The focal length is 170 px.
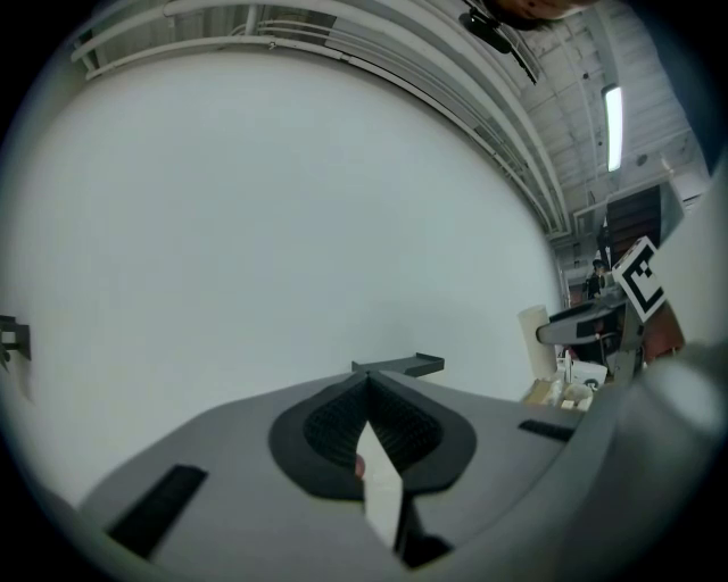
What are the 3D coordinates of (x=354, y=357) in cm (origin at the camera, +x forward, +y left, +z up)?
(32.4, 1.9, -13.7)

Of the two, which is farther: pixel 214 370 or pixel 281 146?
pixel 281 146

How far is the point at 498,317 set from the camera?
614mm

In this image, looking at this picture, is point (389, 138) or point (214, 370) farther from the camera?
point (389, 138)

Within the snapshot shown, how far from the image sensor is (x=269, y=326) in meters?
0.27

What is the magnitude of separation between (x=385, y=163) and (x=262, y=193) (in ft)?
1.25

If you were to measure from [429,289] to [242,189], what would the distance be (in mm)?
498

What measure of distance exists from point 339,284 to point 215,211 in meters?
0.28

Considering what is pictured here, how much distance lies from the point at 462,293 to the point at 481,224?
43.1 centimetres

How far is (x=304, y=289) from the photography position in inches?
12.01

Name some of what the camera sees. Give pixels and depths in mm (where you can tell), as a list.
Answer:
- holder (400,366): 320 mm
- tube (530,331)

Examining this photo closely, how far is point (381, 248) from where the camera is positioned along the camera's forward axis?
0.40m

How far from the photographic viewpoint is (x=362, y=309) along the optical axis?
349 millimetres

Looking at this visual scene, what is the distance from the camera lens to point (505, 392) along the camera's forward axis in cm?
59.0

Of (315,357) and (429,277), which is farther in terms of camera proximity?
(429,277)

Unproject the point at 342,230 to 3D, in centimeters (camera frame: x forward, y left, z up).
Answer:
(36.0, 4.6, 12.7)

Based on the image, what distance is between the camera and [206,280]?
0.23 m

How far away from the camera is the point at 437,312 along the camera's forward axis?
0.44m
